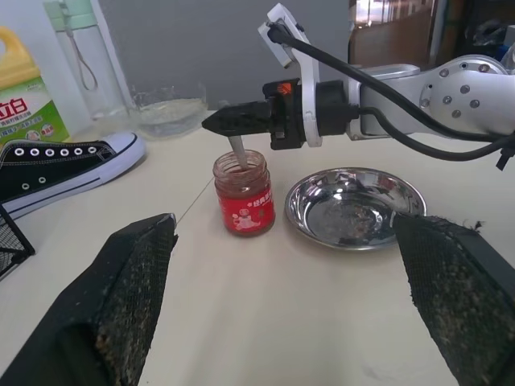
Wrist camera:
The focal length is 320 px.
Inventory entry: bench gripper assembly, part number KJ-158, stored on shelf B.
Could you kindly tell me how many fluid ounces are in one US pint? 16 US fluid ounces
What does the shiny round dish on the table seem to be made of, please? Metal, probably stainless steel
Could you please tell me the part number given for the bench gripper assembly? KJ-158
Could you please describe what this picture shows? A robot arm holds a thin utensil in an open glass jar with a red label, next to a shiny metal dish on a pale table, with a black and white sneaker and some containers nearby.
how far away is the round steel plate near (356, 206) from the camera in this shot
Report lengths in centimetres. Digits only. 34.4
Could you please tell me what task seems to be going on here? Stirring or scooping from a jar
